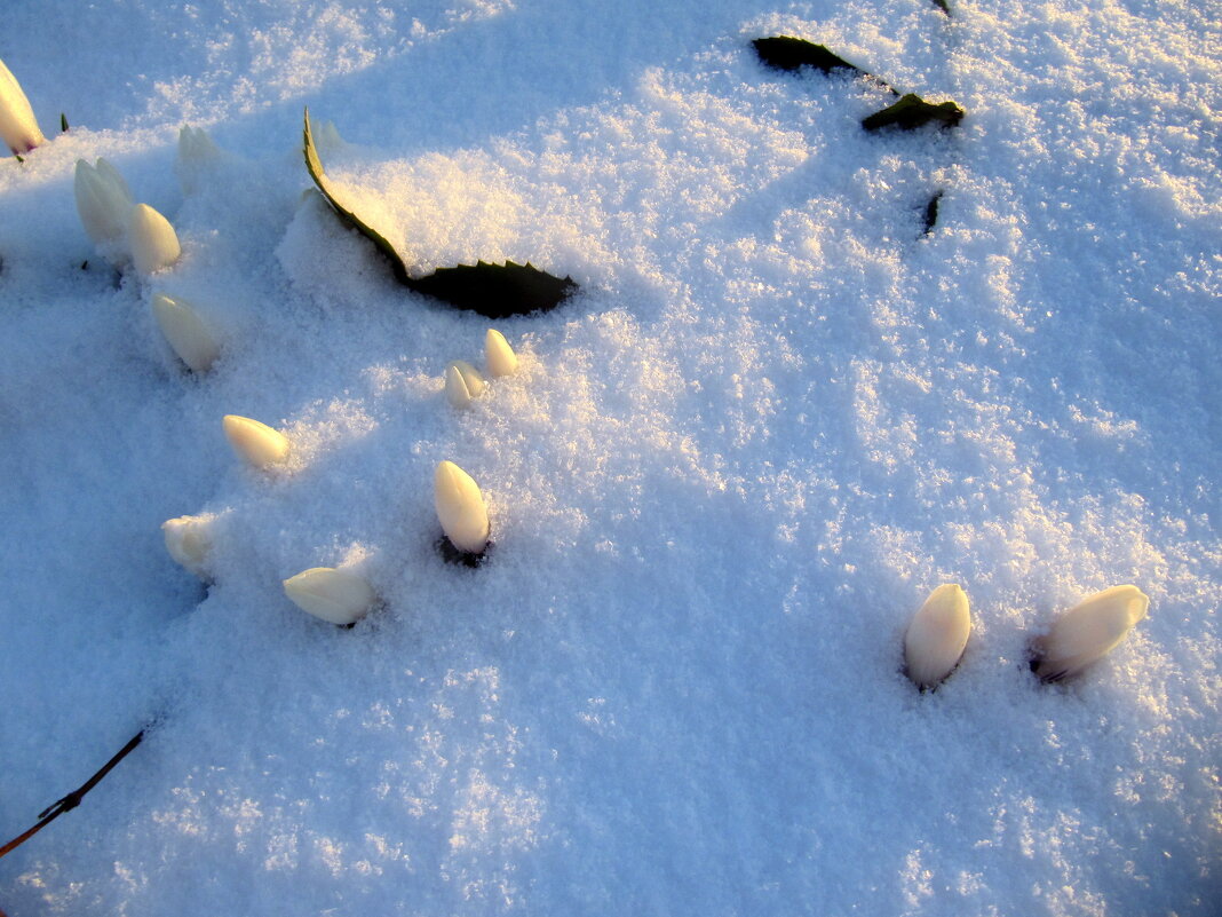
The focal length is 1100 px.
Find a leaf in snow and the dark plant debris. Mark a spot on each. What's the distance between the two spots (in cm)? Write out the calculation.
Leaf in snow: at (914, 113), depth ~ 32.2 cm
Dark plant debris: at (460, 277), depth ~ 29.9 cm
Offset across the image ~ 14.0 cm
Depth offset = 32.2 - 29.9 = 2.3 cm
Straight-line distance = sqrt(offset across the image**2 + depth offset**2) = sqrt(14.0**2 + 2.3**2) = 14.2 cm
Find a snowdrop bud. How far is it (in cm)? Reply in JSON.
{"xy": [1089, 631], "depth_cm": 24.4}
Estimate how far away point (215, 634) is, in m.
0.267
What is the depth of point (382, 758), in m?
0.251
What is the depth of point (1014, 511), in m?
0.271
